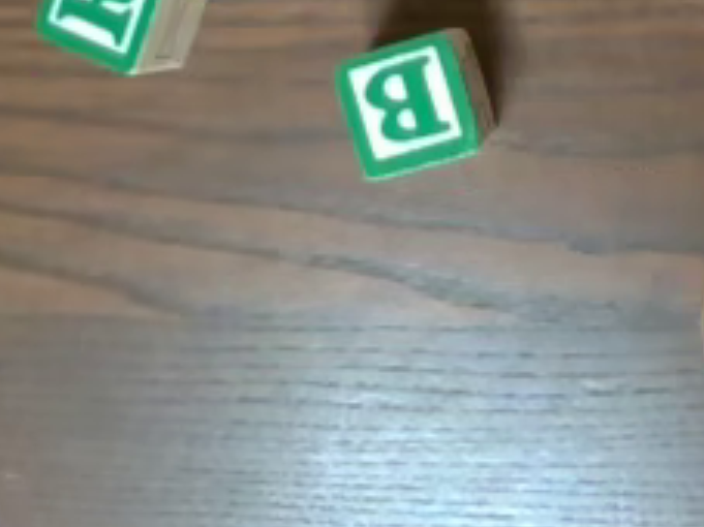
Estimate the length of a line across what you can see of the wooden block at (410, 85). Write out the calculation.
True size: about 3.0 cm
Endpoints: (398, 43), (434, 165)
Size in the image = sqrt((434 - 398)^2 + (165 - 43)^2) = 127 px
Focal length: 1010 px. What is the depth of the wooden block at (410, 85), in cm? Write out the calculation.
Depth = focal length * true size / size in the image = 1010 * 3.0 / 127 = 23.9 cm
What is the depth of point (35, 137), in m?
0.293
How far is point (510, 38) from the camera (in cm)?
26.7
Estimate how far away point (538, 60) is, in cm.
26.7
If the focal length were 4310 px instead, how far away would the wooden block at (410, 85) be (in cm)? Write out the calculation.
Depth = focal length * true size / size in the image = 4310 * 3.0 / 127 = 101.8 cm
